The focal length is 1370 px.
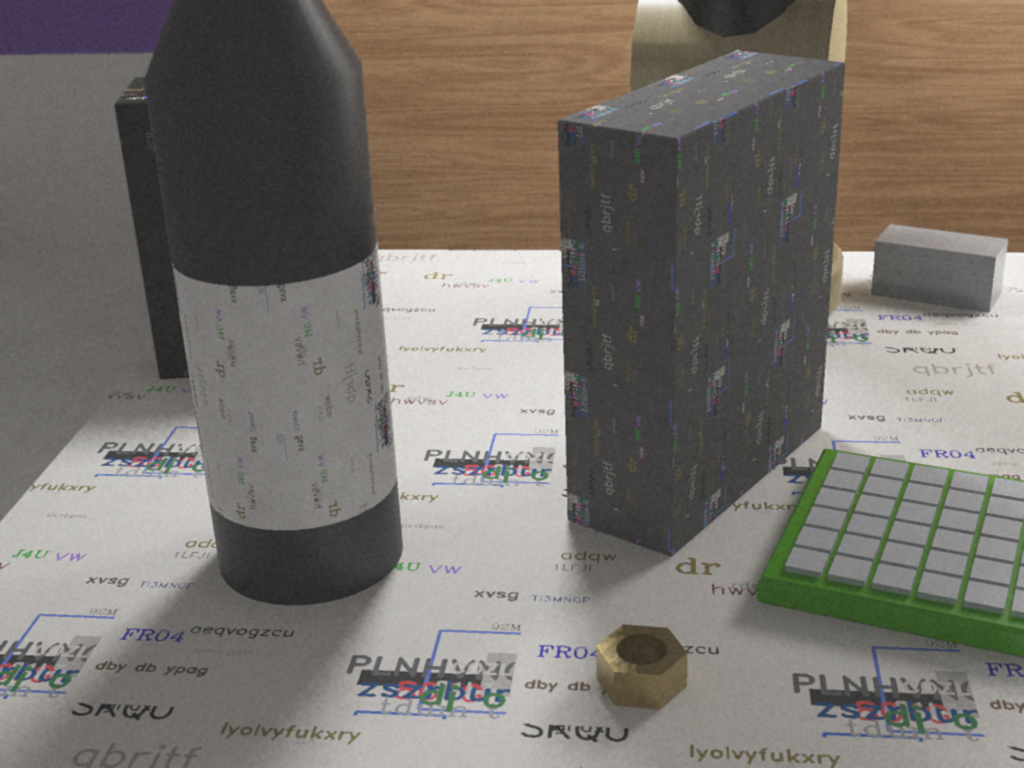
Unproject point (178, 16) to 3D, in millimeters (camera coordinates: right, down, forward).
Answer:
(-129, -142, 531)

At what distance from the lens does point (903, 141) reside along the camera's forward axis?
1.27 m

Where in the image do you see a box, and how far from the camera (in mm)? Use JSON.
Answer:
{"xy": [695, 288], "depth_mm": 599}

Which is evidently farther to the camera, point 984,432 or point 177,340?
point 177,340

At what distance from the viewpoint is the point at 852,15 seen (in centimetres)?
122.9

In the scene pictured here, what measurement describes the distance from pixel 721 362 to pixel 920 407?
19.2 cm

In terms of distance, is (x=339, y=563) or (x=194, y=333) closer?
(x=194, y=333)

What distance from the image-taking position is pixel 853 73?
125.1 cm

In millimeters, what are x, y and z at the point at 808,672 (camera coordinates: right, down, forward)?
(122, 118, 563)

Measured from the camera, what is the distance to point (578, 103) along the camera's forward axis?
1.29m

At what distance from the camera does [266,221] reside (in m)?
0.54

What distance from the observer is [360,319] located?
58.2 cm

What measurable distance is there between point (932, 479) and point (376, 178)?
80.2cm

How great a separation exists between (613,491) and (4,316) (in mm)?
2604

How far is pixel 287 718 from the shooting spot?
0.55 m

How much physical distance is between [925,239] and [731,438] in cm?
31.9

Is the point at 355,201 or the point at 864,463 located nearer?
the point at 355,201

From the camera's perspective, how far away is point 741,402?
664 millimetres
